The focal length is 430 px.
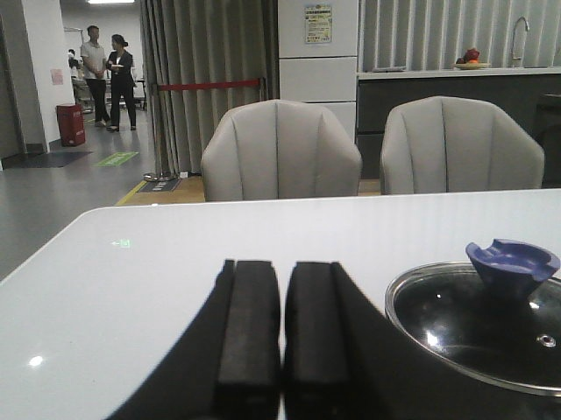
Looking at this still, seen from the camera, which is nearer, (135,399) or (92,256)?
(135,399)

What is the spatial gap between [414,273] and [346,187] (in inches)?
34.27

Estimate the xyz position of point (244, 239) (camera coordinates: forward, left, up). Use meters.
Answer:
(0.697, 0.060, -0.079)

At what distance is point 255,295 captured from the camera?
0.092 metres

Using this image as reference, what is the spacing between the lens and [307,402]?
7.3 centimetres

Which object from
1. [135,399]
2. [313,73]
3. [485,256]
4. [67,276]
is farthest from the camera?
[313,73]

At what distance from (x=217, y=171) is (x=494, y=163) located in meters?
0.809

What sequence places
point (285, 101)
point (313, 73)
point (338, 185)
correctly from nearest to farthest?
point (338, 185) → point (285, 101) → point (313, 73)

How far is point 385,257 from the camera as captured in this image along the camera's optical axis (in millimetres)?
618

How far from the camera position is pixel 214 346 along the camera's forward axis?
0.074 metres

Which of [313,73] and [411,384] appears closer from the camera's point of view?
[411,384]

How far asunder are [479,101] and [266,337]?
1417 millimetres

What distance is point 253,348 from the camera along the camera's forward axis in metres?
0.076

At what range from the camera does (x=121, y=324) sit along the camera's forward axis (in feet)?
1.556

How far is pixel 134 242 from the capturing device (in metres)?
0.693

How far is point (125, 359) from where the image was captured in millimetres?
417

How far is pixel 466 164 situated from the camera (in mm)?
1301

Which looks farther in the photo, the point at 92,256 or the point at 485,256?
the point at 92,256

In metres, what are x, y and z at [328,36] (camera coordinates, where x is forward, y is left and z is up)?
(2.780, -0.303, 0.996)

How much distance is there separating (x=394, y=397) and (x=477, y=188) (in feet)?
4.457

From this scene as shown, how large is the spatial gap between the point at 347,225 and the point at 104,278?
39.5 cm

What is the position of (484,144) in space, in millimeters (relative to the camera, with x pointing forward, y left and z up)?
(1285, -603, 136)

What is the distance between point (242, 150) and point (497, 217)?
0.744 metres
